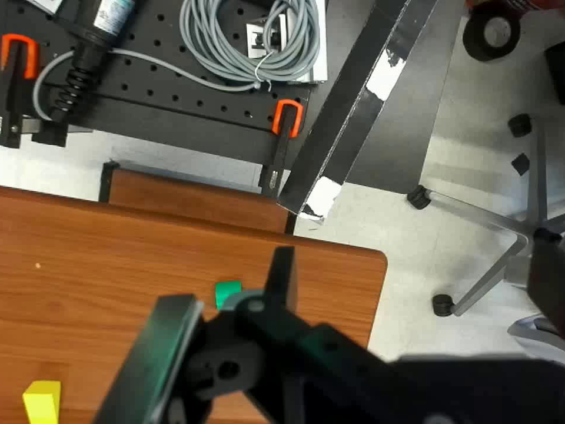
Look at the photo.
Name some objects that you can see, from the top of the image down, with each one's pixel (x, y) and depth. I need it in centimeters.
- black cylinder: [97, 25]; 40.6 cm
- black tape roll: [492, 30]; 124.5 cm
- black perforated board: [153, 30]; 43.6 cm
- coiled gray cable: [201, 32]; 44.0 cm
- orange and black clamp: [288, 113]; 46.8 cm
- green plastic object: [223, 290]; 50.9 cm
- yellow block: [41, 399]; 49.1 cm

